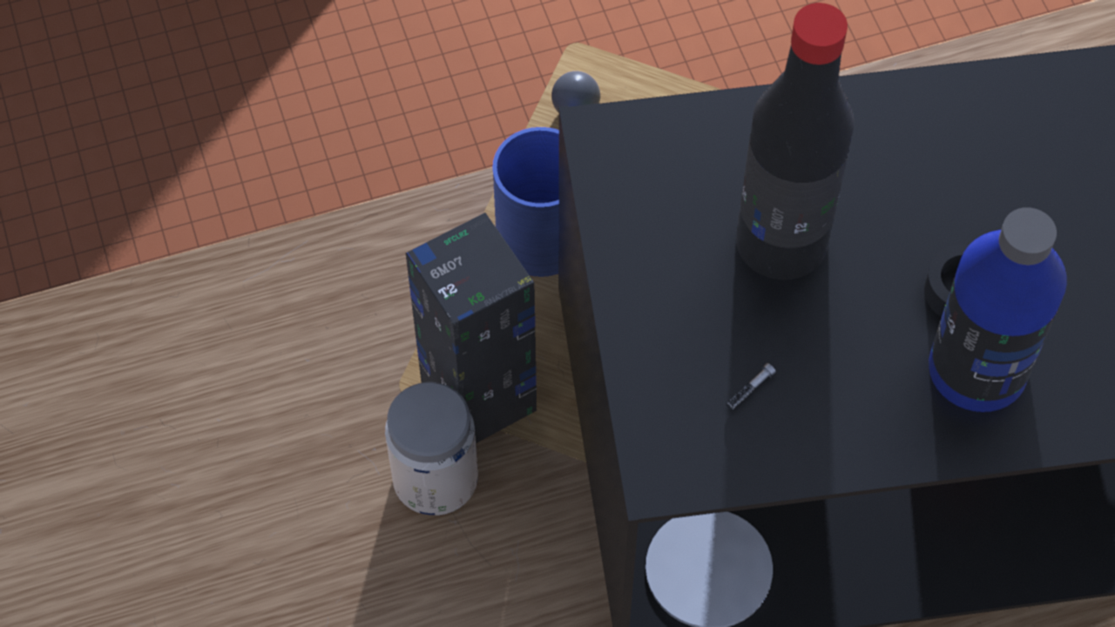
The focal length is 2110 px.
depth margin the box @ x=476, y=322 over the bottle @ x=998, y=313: 0.21 m
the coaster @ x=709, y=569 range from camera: 1.52 m
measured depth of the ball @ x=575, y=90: 1.69 m
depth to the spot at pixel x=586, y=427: 1.52 m
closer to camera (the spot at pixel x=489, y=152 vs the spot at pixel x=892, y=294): the spot at pixel x=892, y=294
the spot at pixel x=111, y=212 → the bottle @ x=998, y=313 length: 1.51 m
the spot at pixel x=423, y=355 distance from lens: 1.54 m
